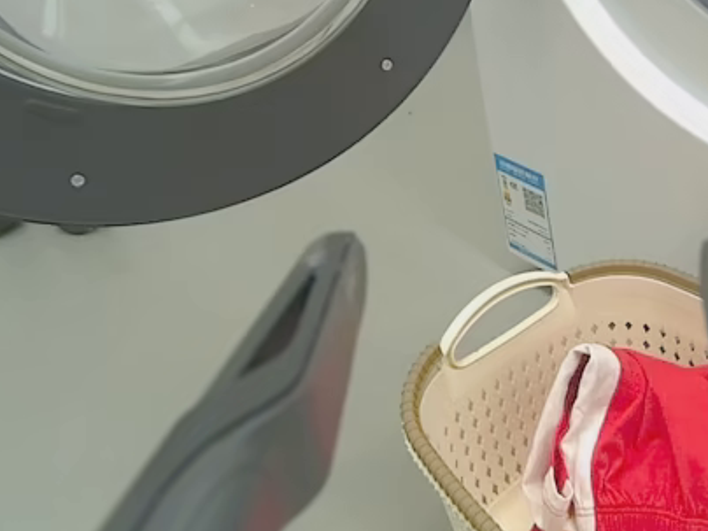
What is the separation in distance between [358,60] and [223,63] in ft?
0.283

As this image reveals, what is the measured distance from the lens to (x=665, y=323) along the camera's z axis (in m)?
0.570

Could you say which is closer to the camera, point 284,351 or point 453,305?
point 284,351

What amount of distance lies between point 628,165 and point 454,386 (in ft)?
0.678

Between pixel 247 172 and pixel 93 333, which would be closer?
pixel 247 172

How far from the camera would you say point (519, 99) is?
670 mm

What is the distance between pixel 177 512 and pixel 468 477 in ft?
1.722

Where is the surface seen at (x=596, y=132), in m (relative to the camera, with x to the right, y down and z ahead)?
(0.177, -0.098, 0.613)

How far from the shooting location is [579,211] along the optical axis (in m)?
0.679

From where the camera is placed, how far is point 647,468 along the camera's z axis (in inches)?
18.88

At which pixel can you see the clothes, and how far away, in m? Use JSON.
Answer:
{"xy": [675, 500], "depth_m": 0.467}

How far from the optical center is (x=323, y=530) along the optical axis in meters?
0.631

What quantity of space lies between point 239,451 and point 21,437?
2.527 feet

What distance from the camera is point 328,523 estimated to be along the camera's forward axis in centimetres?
63.4

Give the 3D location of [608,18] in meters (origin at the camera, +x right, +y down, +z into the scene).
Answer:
(0.174, -0.171, 0.566)

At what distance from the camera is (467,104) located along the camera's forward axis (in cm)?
112.4

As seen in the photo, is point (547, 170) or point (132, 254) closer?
point (547, 170)

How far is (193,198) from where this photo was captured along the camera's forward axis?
543 mm
